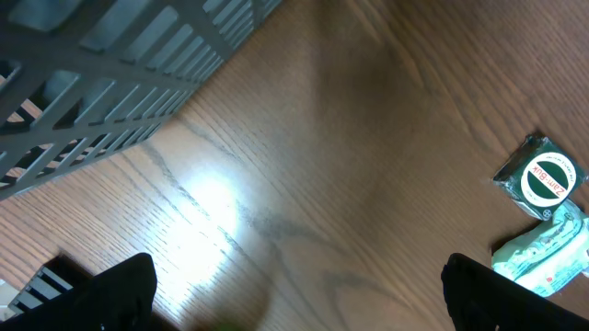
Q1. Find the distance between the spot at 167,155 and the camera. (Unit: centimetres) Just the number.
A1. 30

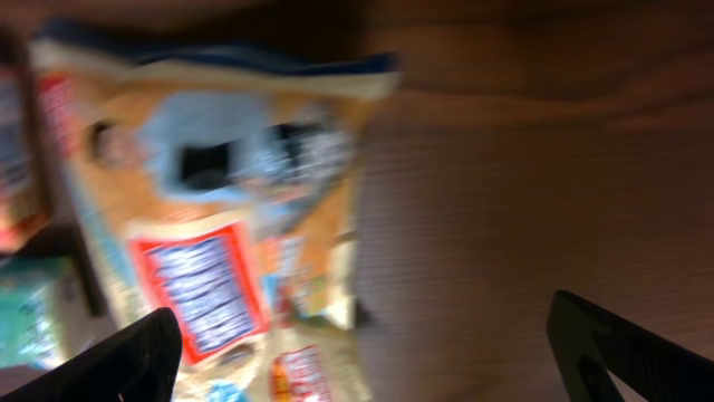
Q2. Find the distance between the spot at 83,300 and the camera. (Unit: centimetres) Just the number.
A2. 19

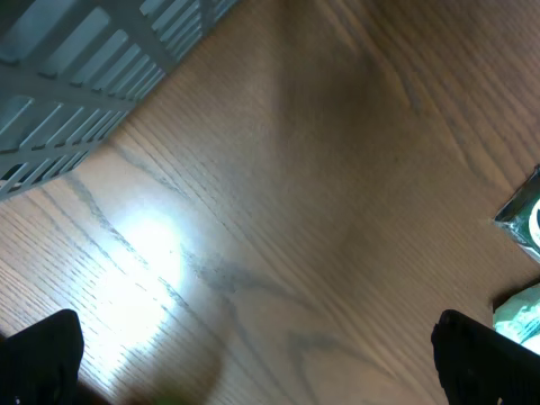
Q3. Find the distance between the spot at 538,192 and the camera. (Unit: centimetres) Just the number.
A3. 31

